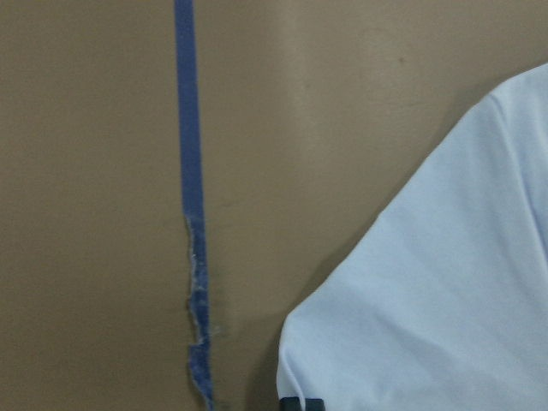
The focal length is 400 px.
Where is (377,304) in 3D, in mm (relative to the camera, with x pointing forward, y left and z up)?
(193, -50, -47)

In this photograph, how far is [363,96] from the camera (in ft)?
0.721

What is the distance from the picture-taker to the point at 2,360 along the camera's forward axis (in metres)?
0.160

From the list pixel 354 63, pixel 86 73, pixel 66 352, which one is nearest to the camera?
pixel 66 352

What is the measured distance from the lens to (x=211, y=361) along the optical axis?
0.174 meters

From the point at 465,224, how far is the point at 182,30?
0.182m

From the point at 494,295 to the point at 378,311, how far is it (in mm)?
65

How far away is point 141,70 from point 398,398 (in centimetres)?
20.1

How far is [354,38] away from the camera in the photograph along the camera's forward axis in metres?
0.228

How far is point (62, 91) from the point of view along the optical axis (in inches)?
7.52

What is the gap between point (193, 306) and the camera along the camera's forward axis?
177 millimetres

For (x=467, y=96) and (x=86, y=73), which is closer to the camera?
(x=86, y=73)

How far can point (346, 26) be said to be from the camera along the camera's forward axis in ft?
0.750

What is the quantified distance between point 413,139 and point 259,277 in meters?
0.114

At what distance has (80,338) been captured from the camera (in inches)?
6.58

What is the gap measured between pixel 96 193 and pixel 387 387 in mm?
162

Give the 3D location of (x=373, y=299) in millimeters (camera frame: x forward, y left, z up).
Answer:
(193, -48, -44)

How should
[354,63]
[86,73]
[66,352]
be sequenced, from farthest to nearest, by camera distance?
[354,63], [86,73], [66,352]

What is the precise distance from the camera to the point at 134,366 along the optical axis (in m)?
0.168

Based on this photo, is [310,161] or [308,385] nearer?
[308,385]

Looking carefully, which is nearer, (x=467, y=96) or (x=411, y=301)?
(x=411, y=301)

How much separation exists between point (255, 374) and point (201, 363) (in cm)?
2.4

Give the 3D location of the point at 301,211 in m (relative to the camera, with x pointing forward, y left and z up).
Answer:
(0.198, -0.014, -0.002)
